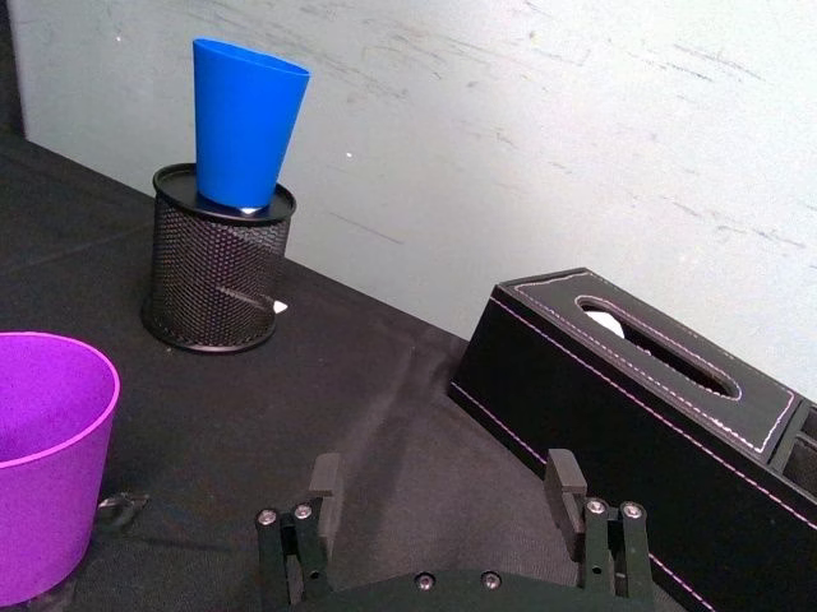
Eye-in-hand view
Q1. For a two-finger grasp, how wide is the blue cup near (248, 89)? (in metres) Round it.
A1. 0.05 metres

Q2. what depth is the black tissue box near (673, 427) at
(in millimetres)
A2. 258 millimetres

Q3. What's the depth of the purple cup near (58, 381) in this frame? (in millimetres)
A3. 191 millimetres

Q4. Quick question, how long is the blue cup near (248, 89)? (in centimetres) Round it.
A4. 9 centimetres

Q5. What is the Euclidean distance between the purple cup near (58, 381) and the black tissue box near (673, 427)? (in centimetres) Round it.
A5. 28 centimetres

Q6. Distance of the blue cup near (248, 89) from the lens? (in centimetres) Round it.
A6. 26 centimetres

